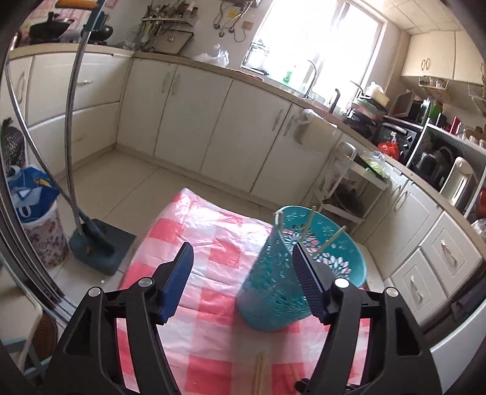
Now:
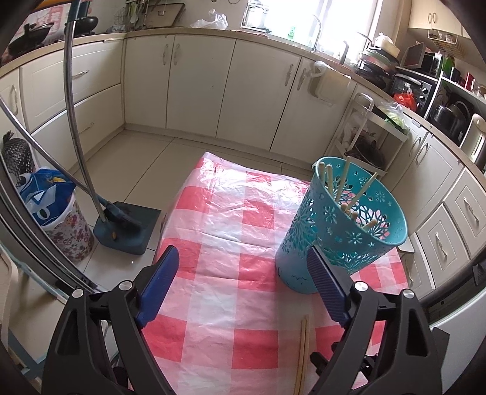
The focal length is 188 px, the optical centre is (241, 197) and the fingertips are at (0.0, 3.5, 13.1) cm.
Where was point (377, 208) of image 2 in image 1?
[339, 255]
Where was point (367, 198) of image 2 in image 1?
[331, 246]
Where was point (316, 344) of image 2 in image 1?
[271, 378]
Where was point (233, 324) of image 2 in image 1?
[188, 351]
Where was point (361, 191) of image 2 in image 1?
[326, 239]
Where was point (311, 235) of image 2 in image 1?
[266, 276]
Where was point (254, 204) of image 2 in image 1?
[222, 244]
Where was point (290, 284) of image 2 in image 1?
[248, 321]
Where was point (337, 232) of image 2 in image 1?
[289, 275]
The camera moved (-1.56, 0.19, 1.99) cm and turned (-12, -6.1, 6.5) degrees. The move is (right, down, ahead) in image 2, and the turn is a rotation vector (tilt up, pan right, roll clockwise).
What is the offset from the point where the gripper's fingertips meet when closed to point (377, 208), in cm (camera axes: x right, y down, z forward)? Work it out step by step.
Match in image 1: (339, 255)
Lens distortion: too large to triangulate
Estimated depth ≈ 20.8 cm
Right of the camera ≈ 18.6 cm
Down from the camera ≈ 1.5 cm
From the fingertips = (right, down, depth) − fingertips = (18.6, 1.5, 20.8) − (0.0, 3.5, 13.1) = (18.6, -2.0, 7.7) cm
Is that point where the fingertips would close? no
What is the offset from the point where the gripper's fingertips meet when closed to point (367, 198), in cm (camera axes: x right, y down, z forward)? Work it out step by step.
Match in image 1: (331, 246)
Lens distortion: too large to triangulate
Estimated depth ≈ 22.0 cm
Right of the camera ≈ 17.7 cm
Down from the camera ≈ 0.1 cm
From the fingertips = (right, down, depth) − fingertips = (17.7, 0.1, 22.0) − (0.0, 3.5, 13.1) = (17.7, -3.4, 8.9) cm
Is that point where the fingertips would close? no
